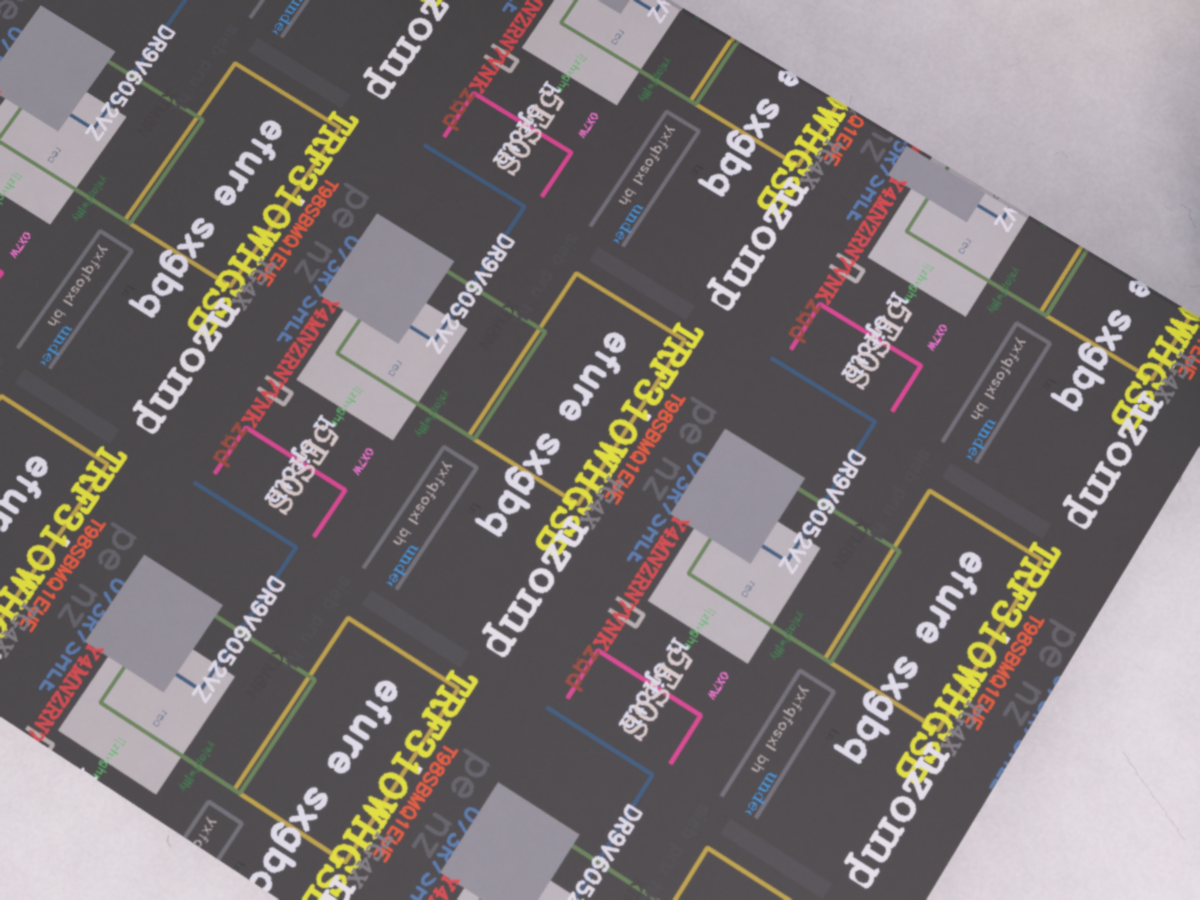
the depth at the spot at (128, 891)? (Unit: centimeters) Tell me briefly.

Close to 42.8 cm.

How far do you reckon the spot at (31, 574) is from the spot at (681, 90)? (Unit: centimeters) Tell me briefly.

Roughly 13.0 cm.

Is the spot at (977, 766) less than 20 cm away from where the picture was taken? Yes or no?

no

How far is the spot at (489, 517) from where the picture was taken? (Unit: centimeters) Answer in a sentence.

I'd say 41.3 cm.

